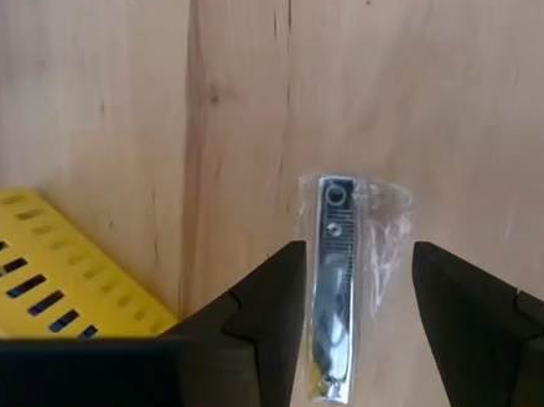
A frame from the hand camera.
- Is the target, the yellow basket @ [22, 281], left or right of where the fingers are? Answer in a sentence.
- For the yellow basket @ [22, 281], it's left.
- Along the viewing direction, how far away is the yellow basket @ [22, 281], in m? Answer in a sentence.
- Its depth is about 0.111 metres.
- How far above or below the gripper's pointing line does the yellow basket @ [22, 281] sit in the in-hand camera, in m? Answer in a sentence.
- Move 0.006 metres down.
